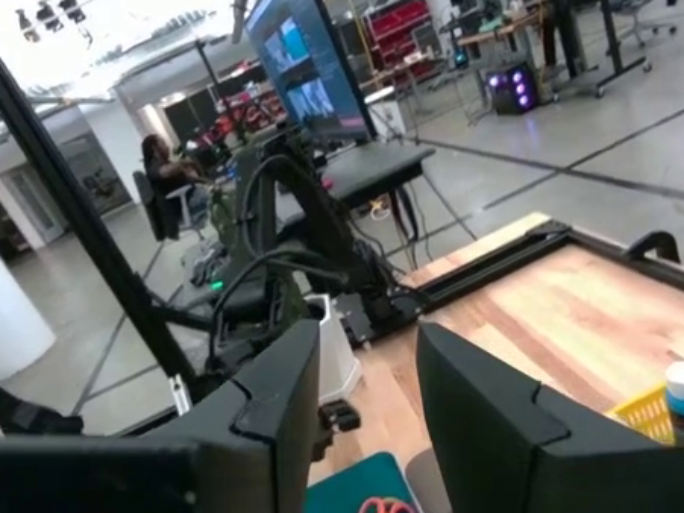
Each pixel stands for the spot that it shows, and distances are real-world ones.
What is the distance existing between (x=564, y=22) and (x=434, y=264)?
15.765ft

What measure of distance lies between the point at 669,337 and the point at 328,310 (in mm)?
447

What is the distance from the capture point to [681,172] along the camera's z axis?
9.336ft

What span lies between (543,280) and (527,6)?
16.476 feet

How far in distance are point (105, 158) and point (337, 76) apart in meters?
4.895

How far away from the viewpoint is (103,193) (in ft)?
17.479

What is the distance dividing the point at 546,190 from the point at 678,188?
77.2 cm

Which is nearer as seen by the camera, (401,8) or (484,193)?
(484,193)

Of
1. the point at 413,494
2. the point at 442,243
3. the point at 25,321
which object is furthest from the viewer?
the point at 25,321

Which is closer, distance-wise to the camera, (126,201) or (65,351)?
(65,351)

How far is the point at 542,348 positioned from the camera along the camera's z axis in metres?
0.702

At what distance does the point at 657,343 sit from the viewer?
625 millimetres

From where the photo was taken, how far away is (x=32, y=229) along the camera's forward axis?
526.2 centimetres

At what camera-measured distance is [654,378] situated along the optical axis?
0.582m

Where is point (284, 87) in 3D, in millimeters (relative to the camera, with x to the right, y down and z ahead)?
(-185, -540, 1565)

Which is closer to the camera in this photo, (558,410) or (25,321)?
(558,410)

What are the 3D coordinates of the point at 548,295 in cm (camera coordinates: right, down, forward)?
(33.2, 6.2, 80.5)

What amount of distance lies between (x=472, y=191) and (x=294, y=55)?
9.024 ft

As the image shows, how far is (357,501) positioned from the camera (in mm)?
555

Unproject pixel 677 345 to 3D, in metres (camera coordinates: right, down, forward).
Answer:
(0.408, 0.108, 0.612)

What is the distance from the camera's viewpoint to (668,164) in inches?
117.38

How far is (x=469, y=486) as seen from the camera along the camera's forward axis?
7.9 cm

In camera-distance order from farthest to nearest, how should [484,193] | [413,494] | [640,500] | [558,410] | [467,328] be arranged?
[484,193]
[467,328]
[413,494]
[558,410]
[640,500]
